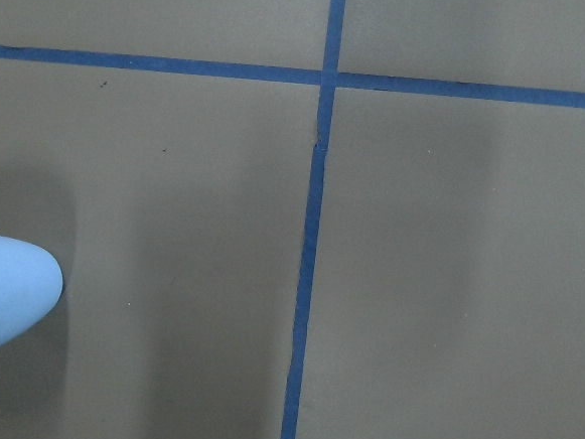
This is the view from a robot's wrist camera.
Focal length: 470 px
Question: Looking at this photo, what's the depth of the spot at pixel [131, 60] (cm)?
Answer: I'd estimate 33.1 cm.

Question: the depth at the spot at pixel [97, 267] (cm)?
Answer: It's 33.6 cm away.

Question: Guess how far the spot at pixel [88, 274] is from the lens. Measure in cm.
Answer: It's roughly 33.6 cm from the lens.

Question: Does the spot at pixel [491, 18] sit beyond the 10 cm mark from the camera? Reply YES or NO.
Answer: YES

